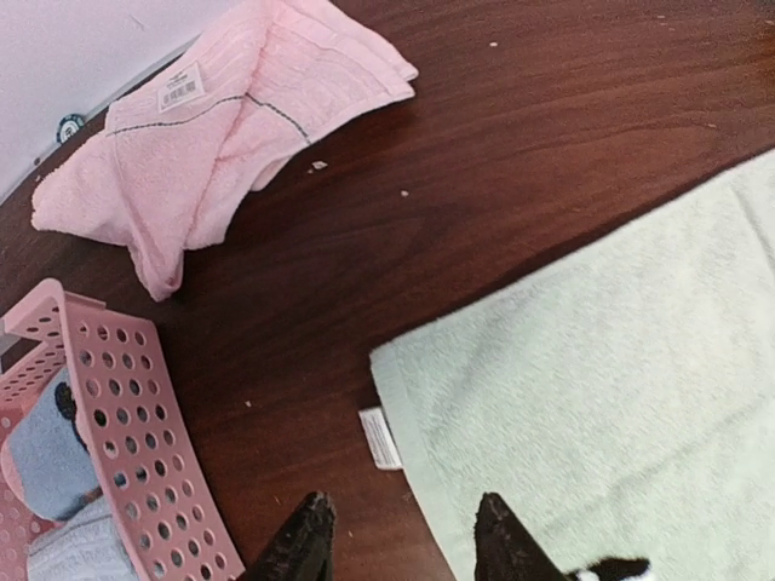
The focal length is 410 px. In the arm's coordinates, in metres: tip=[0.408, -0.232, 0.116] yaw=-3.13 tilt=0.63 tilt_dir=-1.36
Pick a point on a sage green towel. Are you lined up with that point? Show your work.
Sage green towel: pixel (601, 392)
Where the gripper would land if lowered straight down: (431, 449)
Gap right in the picture: about 0.086 m
Gap up in the picture: about 0.026 m
Picture right, in the arm's axes = (cos(yaw), sin(yaw)) = (cos(-3.13), sin(-3.13)) = (-1.000, -0.012)
Picture up, in the arm's axes = (-sin(yaw), cos(yaw)) = (0.012, -1.000)
Move = gap right * picture right + gap up * picture up = 0.086 * (-1.000, -0.012) + 0.026 * (0.012, -1.000) = (-0.086, -0.027) m
New position = tip + move = (0.408, -0.232) + (-0.086, -0.027) = (0.322, -0.259) m
Distance to move = sqrt((-0.086)^2 + (-0.027)^2) = 0.090 m
Lined up (within 0.02 m)? 0.090 >= 0.02, so no
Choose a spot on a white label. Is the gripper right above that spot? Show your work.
White label: pixel (383, 448)
Where the gripper would land if lowered straight down: (431, 449)
Gap right in the picture: about -0.025 m
Gap up in the picture: about -0.001 m
Picture right, in the arm's axes = (cos(yaw), sin(yaw)) = (cos(-3.13), sin(-3.13)) = (-1.000, -0.012)
Picture up, in the arm's axes = (-sin(yaw), cos(yaw)) = (0.012, -1.000)
Move = gap right * picture right + gap up * picture up = -0.025 * (-1.000, -0.012) + (-0.001) * (0.012, -1.000) = (0.025, 0.001) m
New position = tip + move = (0.408, -0.232) + (0.025, 0.001) = (0.433, -0.231) m
Distance to move = sqrt(0.025^2 + 0.001^2) = 0.025 m
Lined up (within 0.02 m)? 0.025 >= 0.02, so no
